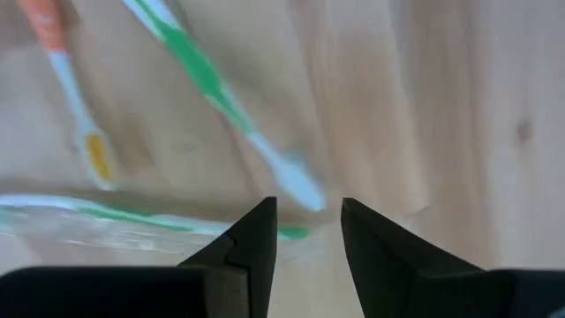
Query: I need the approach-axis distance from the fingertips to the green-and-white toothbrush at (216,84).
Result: approximately 0.044 meters
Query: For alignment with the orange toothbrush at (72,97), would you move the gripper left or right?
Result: left
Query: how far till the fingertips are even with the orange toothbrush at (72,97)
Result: approximately 0.041 meters
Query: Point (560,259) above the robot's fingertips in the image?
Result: no
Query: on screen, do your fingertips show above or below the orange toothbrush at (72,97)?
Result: below
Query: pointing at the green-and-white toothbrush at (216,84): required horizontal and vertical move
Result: 0.042 meters to the left and 0.041 meters up
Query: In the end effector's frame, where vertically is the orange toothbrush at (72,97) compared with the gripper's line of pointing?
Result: 0.036 meters up
